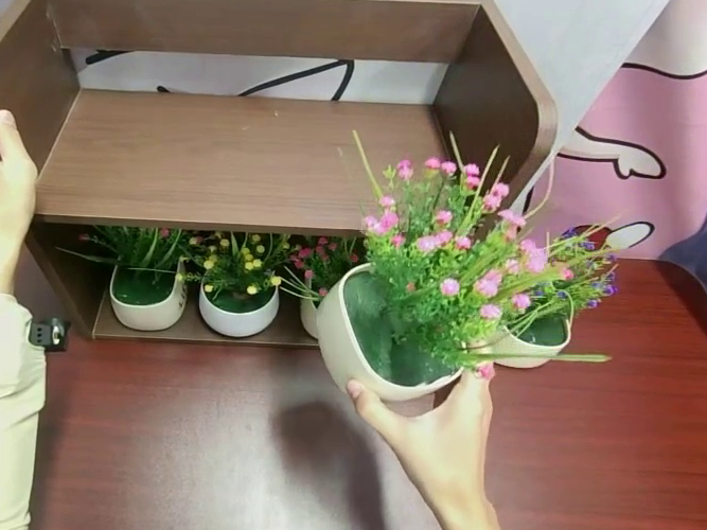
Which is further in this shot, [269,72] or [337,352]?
[269,72]

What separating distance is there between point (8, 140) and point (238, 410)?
1.297 feet

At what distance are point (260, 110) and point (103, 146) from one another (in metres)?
0.166

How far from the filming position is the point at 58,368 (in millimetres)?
538

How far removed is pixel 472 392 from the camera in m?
0.350

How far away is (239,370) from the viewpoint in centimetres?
59.9

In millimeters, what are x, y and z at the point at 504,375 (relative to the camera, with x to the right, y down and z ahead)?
(179, 150, 660)

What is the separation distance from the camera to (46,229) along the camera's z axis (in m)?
0.413

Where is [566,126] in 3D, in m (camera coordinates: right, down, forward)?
(0.225, -0.167, 0.593)

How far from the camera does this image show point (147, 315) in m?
0.554

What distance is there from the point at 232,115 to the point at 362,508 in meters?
0.471

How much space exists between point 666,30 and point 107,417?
698 millimetres

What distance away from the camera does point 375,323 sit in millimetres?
373

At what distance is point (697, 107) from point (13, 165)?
0.665 m

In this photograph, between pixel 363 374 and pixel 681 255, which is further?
pixel 681 255

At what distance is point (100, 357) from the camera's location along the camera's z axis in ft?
1.846

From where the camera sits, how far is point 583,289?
22.49 inches

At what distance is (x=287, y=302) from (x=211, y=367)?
0.429ft

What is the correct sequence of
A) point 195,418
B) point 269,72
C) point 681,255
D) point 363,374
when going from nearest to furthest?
point 363,374 < point 269,72 < point 195,418 < point 681,255

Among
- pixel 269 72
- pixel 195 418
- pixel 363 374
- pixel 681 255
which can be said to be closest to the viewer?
pixel 363 374

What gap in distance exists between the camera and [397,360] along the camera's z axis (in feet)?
1.197

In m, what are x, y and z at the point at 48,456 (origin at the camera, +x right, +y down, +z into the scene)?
(-0.325, 0.231, 0.482)

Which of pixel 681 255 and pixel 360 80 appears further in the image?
pixel 681 255
